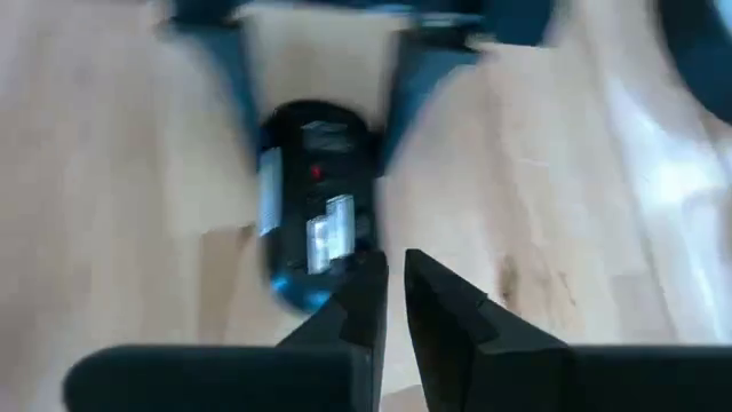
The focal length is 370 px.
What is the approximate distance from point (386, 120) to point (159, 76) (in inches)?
4.91

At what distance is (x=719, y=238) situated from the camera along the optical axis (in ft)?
0.990

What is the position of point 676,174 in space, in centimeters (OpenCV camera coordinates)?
(25.8, -2.7, 30.3)

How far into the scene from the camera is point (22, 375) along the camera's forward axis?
15.6cm

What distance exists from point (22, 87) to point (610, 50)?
0.403 m

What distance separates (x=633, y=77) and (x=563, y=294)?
0.672ft

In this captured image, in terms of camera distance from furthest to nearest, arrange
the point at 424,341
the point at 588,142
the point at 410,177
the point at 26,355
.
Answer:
the point at 588,142 > the point at 410,177 > the point at 26,355 > the point at 424,341

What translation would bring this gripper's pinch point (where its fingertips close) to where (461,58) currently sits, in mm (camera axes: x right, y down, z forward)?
(33, -85, 56)

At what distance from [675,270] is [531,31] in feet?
0.787

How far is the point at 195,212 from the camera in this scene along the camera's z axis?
190 millimetres

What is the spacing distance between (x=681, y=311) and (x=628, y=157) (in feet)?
0.398

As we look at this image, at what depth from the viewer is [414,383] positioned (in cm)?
20.4

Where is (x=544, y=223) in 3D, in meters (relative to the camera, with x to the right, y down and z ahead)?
(0.124, 0.011, 0.253)

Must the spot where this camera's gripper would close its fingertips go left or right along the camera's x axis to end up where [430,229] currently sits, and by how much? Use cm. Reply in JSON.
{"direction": "right", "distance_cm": 3.0}

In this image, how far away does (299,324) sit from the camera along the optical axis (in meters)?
0.193

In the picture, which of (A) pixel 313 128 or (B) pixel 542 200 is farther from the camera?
(B) pixel 542 200

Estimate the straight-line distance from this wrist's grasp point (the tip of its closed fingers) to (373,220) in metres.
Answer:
0.084

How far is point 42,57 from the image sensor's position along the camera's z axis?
184 mm

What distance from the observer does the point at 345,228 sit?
0.182 m

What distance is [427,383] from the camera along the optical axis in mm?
85

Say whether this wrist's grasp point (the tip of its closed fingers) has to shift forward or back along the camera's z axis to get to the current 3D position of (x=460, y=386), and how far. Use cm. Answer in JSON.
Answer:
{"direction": "back", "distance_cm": 4.5}

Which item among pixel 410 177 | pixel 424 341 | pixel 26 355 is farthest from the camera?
pixel 410 177

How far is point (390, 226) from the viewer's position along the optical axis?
0.220 metres

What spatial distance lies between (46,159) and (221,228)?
8.6cm

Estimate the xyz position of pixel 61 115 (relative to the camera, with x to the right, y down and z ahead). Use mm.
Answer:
(-149, -46, 181)

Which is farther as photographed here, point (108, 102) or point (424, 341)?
point (108, 102)

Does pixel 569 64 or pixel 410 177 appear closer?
pixel 410 177
